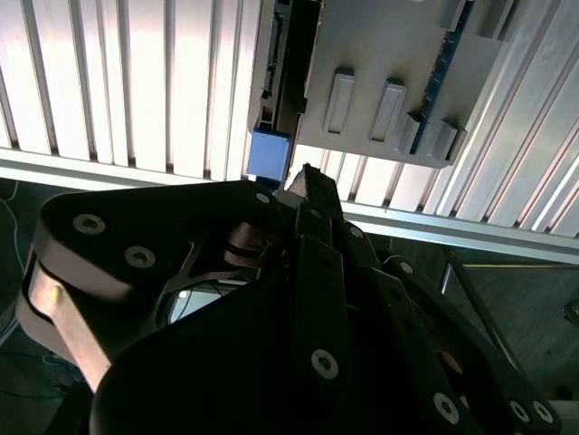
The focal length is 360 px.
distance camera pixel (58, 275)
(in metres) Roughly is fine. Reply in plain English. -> Pixel (58, 275) has a depth from the camera of 0.07 m.
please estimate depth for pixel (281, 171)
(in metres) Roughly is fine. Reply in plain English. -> Pixel (281, 171) appears at a camera distance of 0.20 m.
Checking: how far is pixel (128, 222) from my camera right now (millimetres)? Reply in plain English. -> Looking through the camera, pixel (128, 222) is about 80 mm away.
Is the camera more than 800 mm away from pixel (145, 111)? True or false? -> False
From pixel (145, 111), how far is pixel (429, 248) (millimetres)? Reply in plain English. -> From pixel (145, 111) to pixel (429, 248) it is 1342 mm.
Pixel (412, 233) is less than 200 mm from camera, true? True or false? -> False
